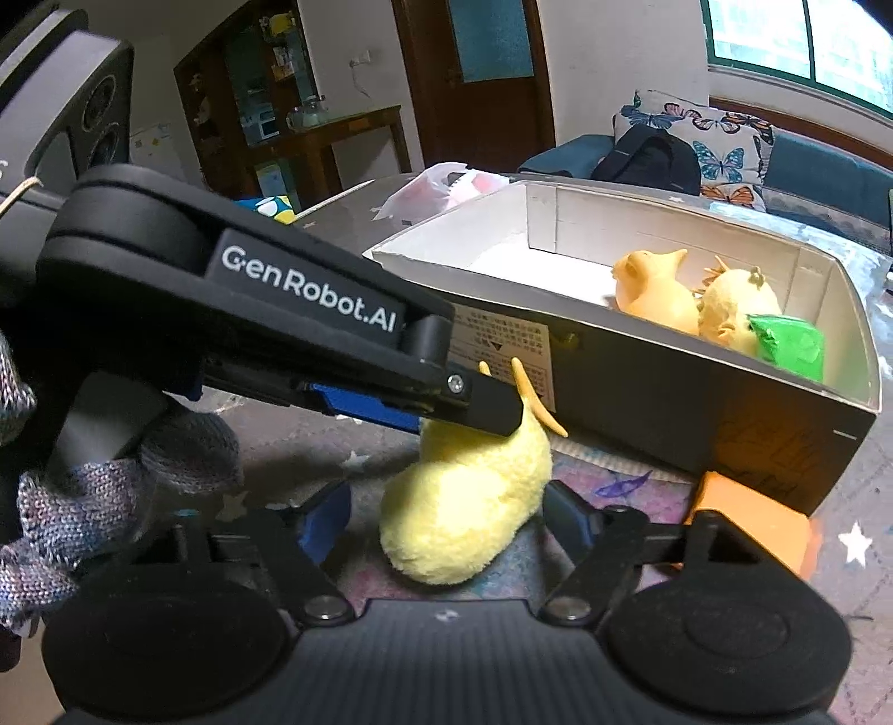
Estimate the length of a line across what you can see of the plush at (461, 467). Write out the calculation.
Physical span ≈ 5.2 cm
Edge pixels: (420, 434), (526, 521)
Span in the image = √((526 − 420)² + (521 − 434)²) = 137 px
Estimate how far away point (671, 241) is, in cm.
28.1
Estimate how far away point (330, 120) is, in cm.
207.6
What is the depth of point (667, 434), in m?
0.164
